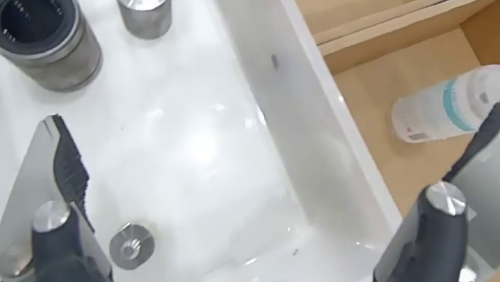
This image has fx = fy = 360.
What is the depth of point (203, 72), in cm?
28.0
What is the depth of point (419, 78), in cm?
31.4
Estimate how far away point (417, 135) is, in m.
0.275
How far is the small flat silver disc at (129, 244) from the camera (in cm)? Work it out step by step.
Physical size ≈ 2.3 cm
Endpoints: (117, 232), (145, 261)
Size in the image = √((145 − 117)² + (261 − 232)²) = 40 px
Distance from the camera = focal length × physical size ÷ size in the image = 360 × 2.3 ÷ 40 = 20.7 cm
